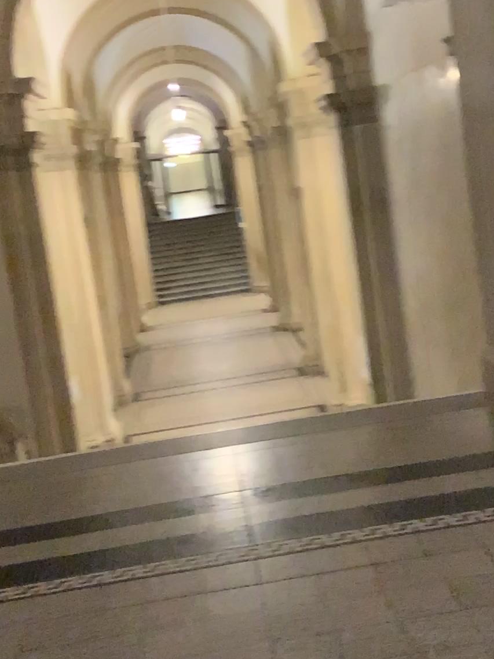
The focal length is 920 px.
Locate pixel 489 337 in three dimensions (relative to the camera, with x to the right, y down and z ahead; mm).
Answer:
(1258, 40, 4807)

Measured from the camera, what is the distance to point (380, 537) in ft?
11.6

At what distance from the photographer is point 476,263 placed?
4.75 metres

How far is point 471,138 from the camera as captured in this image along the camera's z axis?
4.42 meters

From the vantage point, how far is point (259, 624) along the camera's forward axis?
3021 mm

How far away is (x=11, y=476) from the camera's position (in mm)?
4893

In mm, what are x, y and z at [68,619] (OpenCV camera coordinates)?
(-609, 984, 3244)

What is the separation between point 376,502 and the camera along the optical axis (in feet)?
12.7

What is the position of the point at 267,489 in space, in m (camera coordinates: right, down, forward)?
(0.09, 0.71, 4.20)

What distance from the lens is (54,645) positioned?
121 inches

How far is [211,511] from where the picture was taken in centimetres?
405

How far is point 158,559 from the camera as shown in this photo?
3.64 metres
